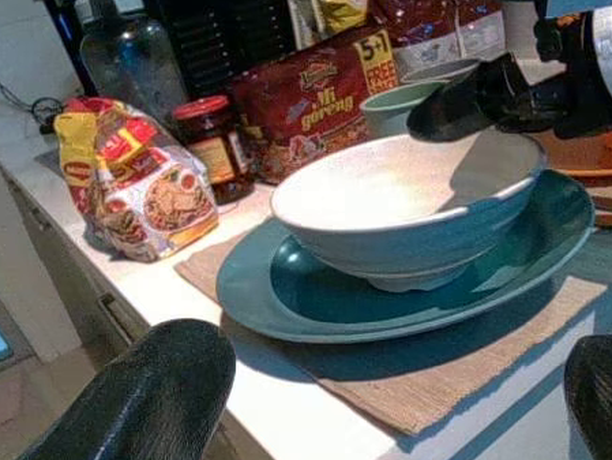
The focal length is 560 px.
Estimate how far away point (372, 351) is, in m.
0.30
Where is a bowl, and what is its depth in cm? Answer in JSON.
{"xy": [367, 208], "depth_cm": 36.5}
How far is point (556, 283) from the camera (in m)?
0.31
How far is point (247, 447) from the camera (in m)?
0.29
